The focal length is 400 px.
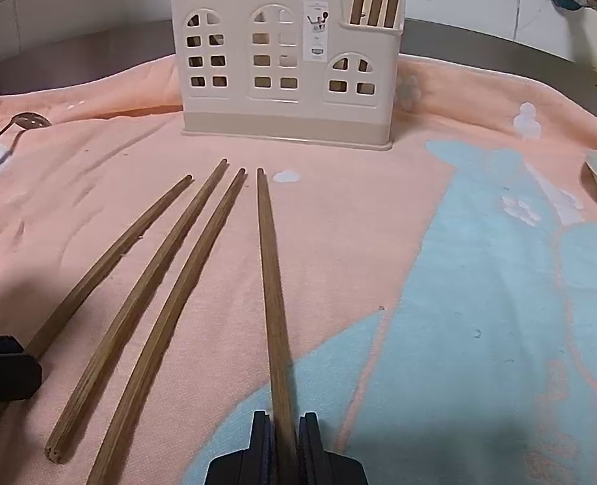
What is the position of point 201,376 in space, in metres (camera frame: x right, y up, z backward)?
(-0.036, -0.048, -0.137)

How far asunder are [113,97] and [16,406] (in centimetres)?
40.5

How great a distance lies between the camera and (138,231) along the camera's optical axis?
217 millimetres

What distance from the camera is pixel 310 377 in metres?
0.140

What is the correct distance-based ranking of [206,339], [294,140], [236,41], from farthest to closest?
[294,140]
[236,41]
[206,339]

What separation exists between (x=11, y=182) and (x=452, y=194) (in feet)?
1.221

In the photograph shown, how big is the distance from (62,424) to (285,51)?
0.295 metres

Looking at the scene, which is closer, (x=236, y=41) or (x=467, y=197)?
(x=467, y=197)

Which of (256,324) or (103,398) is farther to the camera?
(256,324)

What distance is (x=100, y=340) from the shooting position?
15.0 centimetres

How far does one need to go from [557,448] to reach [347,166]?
236 mm

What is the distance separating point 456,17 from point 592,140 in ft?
0.662

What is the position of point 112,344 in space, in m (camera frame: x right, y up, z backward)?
(-0.075, -0.039, -0.144)

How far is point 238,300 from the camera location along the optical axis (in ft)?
0.565

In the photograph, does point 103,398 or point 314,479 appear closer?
point 314,479

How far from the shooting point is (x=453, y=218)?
242mm

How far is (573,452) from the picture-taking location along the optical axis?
109 millimetres

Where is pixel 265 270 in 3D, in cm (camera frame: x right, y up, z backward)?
(-1.6, -1.3, -19.0)

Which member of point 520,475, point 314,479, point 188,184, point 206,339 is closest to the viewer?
point 314,479

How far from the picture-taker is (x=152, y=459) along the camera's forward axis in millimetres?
108

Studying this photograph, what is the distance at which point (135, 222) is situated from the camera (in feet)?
0.733

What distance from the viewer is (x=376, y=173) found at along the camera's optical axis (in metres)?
0.291

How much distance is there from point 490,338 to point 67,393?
0.176 meters
